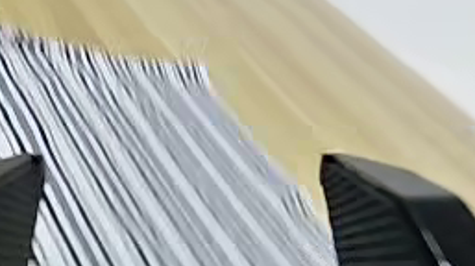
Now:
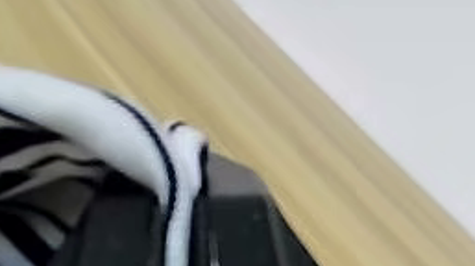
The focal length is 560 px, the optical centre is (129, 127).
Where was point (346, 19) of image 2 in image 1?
out of view
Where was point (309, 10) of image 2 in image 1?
out of view
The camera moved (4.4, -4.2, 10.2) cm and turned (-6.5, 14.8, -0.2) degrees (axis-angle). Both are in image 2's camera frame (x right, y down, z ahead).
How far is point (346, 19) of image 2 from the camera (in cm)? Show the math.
Same point in image 1: out of view, so can't triangulate
Depth ≈ 62.8 cm
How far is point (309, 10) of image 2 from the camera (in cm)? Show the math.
Same point in image 1: out of view, so can't triangulate
Depth ≈ 64.8 cm
